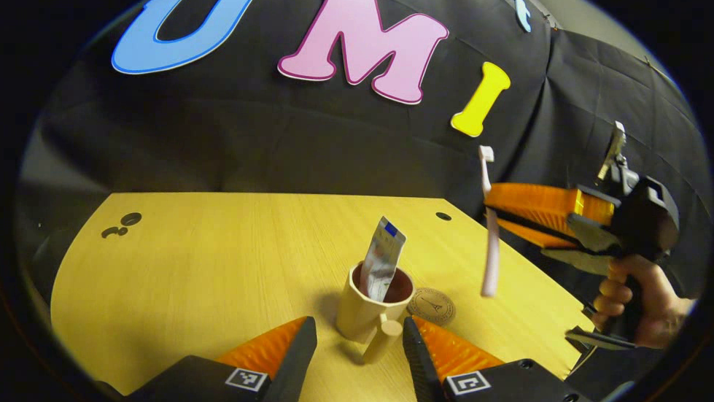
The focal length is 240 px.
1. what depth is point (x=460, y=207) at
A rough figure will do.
88 centimetres
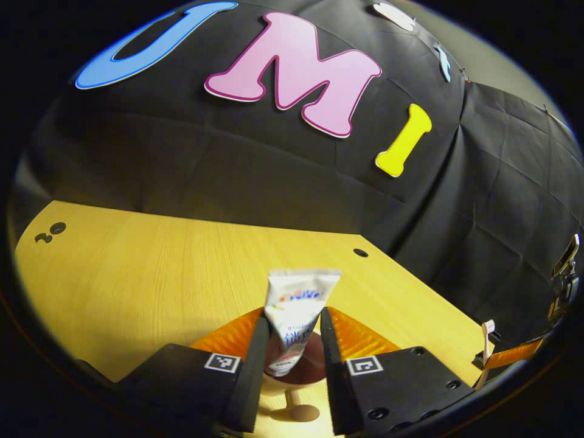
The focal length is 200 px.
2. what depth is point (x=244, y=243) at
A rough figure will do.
42 centimetres
